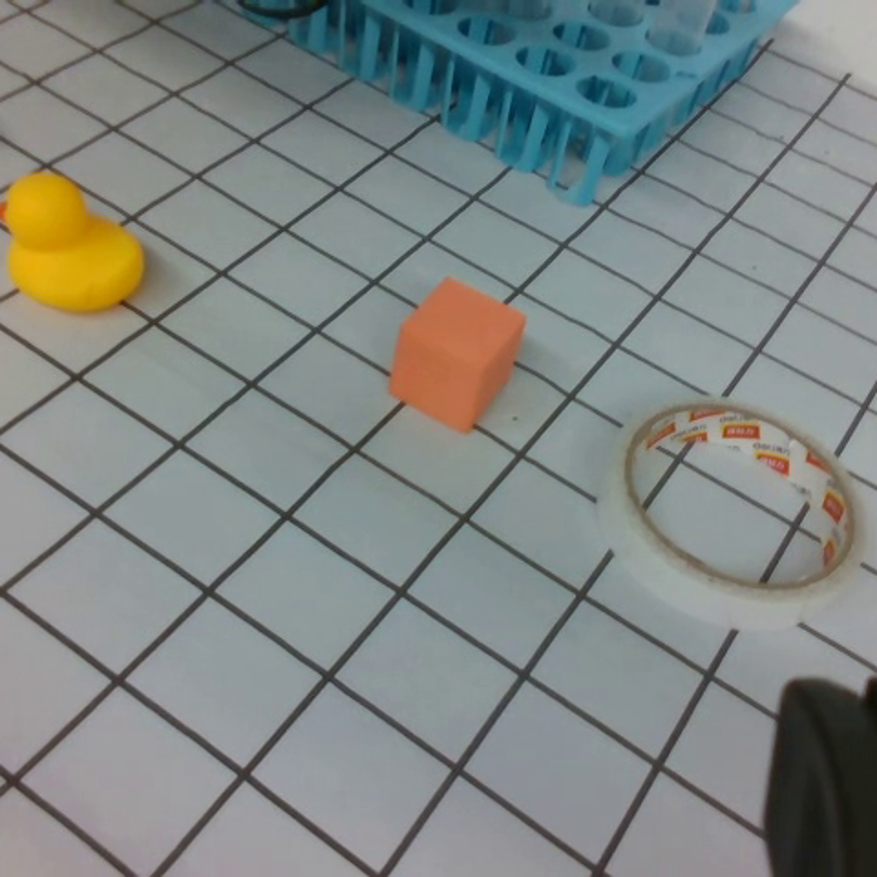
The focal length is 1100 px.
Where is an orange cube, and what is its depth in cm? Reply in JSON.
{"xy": [457, 351], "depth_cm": 39.6}
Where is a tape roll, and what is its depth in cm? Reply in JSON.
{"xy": [720, 598], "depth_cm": 37.7}
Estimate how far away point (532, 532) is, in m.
0.398
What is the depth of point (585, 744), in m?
0.349
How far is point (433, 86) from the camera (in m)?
0.560
